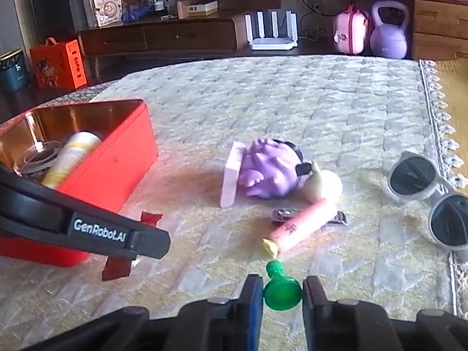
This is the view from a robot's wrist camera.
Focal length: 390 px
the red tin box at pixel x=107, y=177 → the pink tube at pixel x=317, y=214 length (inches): 7.1
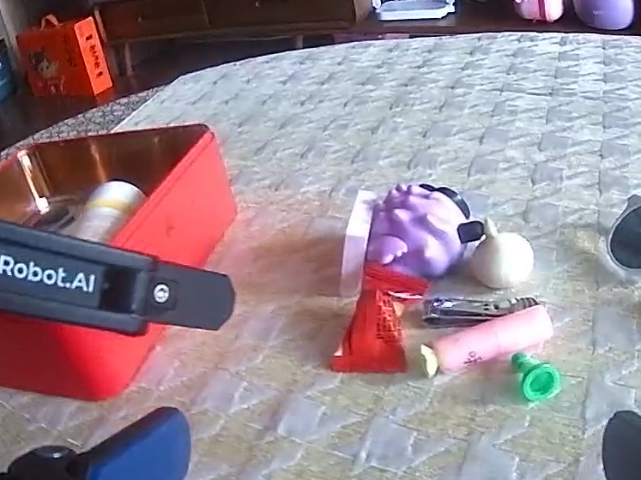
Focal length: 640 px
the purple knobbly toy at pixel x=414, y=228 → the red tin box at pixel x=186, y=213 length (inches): 5.5
